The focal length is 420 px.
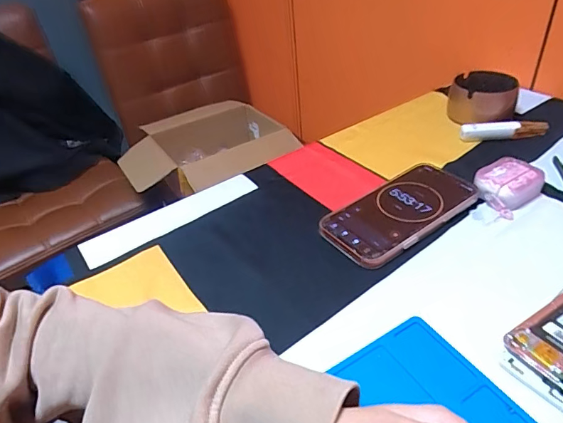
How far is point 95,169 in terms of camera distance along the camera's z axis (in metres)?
1.177

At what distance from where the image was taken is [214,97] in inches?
52.55

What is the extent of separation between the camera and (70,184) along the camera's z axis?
1143mm

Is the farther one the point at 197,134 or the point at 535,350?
the point at 197,134

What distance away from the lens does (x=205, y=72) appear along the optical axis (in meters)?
1.263

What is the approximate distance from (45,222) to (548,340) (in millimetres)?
1126

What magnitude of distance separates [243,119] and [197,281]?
84.4 cm

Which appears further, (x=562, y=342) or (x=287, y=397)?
(x=562, y=342)

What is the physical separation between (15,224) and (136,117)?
1.524 ft

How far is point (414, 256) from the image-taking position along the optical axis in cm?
39.7

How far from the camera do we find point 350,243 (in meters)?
0.405

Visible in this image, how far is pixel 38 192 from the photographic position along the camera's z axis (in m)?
1.124

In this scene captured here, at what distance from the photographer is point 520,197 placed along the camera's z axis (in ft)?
1.417

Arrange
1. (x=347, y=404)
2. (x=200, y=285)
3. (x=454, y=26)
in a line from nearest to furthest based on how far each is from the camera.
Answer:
(x=347, y=404) → (x=200, y=285) → (x=454, y=26)

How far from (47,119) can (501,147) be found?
3.680ft

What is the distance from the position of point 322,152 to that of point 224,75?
2.781 ft

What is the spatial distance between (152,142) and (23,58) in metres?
0.408

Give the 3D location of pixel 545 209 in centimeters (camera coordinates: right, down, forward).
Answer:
(27.1, -0.3, 43.1)

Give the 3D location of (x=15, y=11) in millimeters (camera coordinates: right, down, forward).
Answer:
(-678, -511, 1073)

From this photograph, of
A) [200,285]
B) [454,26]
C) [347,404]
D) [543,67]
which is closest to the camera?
[347,404]

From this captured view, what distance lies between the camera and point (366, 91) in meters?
1.513

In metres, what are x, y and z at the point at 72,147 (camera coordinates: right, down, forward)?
(-0.608, -0.185, 1.221)

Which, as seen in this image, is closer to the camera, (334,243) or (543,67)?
(334,243)
